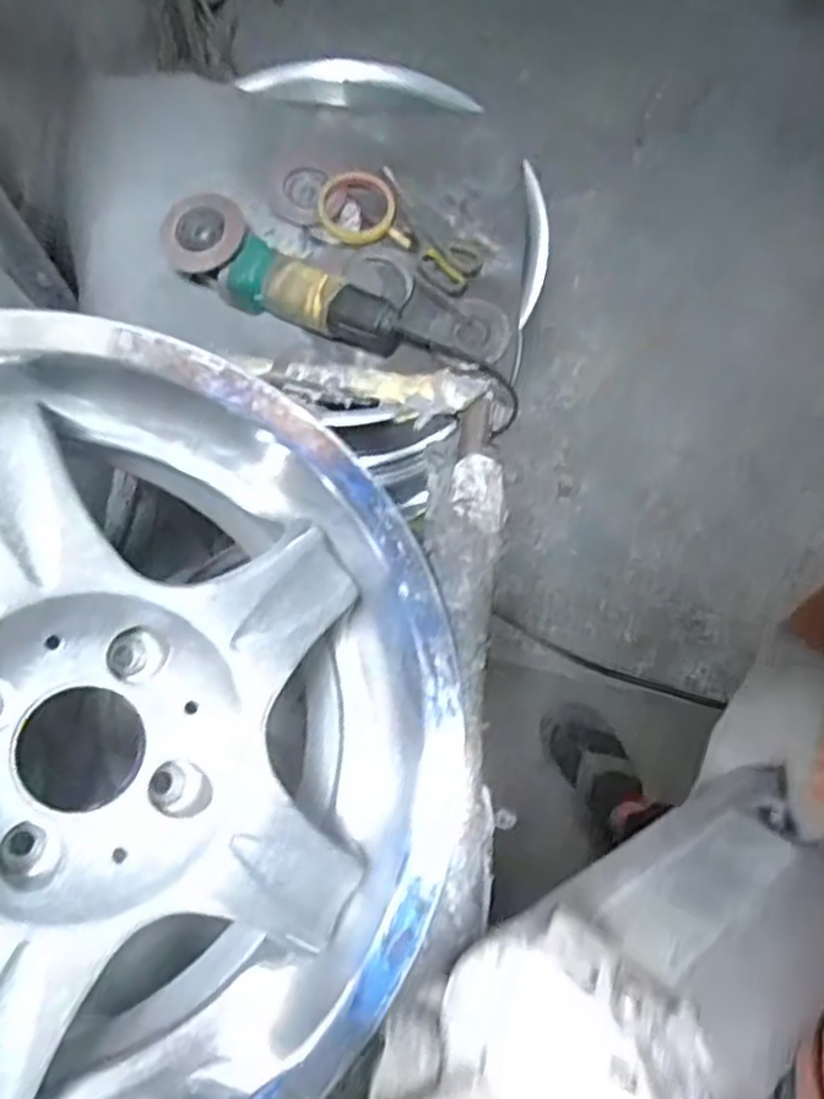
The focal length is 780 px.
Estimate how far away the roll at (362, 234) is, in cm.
93.4
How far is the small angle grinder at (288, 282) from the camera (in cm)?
84.6
